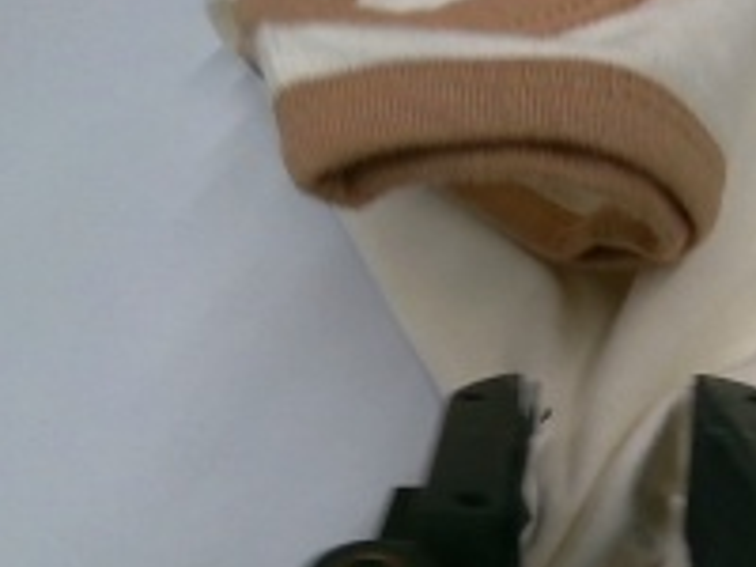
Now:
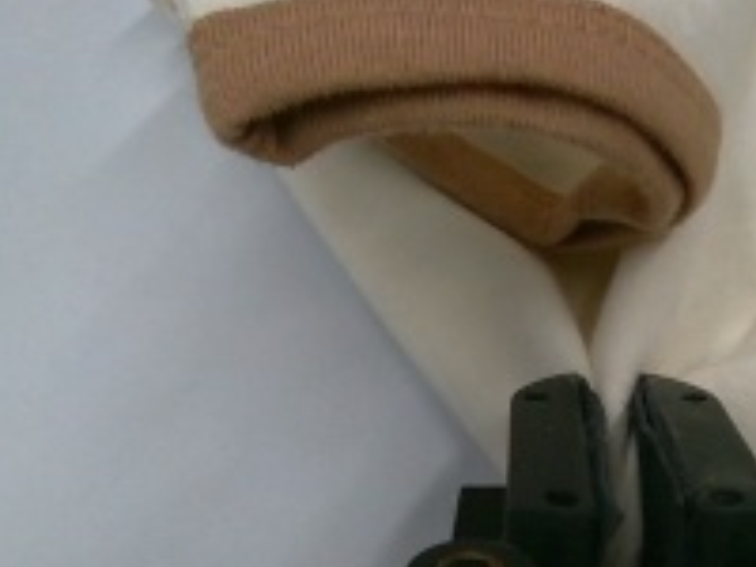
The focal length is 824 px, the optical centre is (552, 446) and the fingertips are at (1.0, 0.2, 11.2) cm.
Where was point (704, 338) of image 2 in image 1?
[723, 344]
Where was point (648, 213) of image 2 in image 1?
[657, 244]
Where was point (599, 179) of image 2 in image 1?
[613, 211]
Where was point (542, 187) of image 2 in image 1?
[559, 206]
